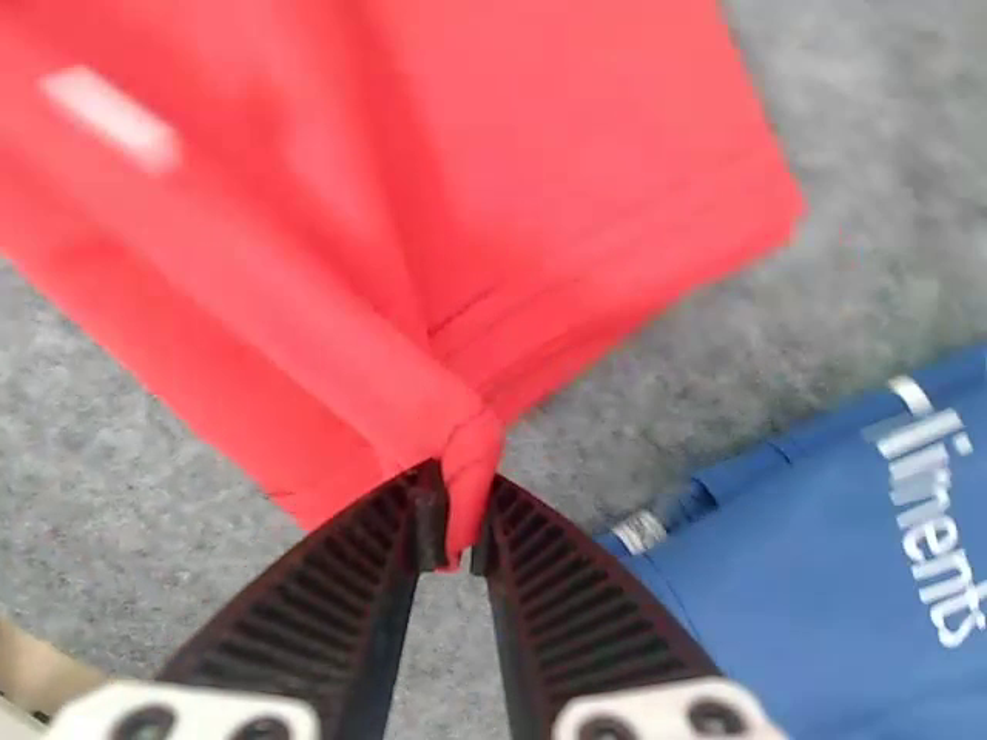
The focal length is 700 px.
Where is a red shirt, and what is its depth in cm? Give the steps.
Position in the image: (387, 232)
Edges: (34, 283), (699, 283)
Apparent size = 699 - 34 = 665 px
True size ≈ 14.7 cm
Distance from the camera = focal length × true size / apparent size = 700 × 14.7 / 665 = 15.5 cm
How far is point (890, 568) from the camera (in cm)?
16.1
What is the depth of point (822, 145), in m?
0.160
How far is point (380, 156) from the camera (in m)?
0.146
